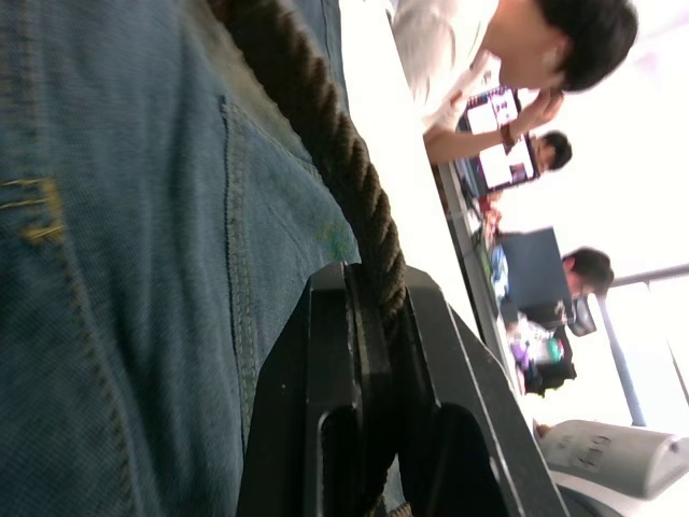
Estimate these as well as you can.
Question: Which is further into the scene, the braided strap near (355, 183) or the surface at (42, 119)?
Answer: surface at (42, 119)

Question: Which is further into the scene, the surface at (206, 448) or the surface at (76, 459)?
Answer: surface at (206, 448)

Question: Which is further into the scene, the surface at (33, 313) or the surface at (145, 331)?
Answer: surface at (145, 331)

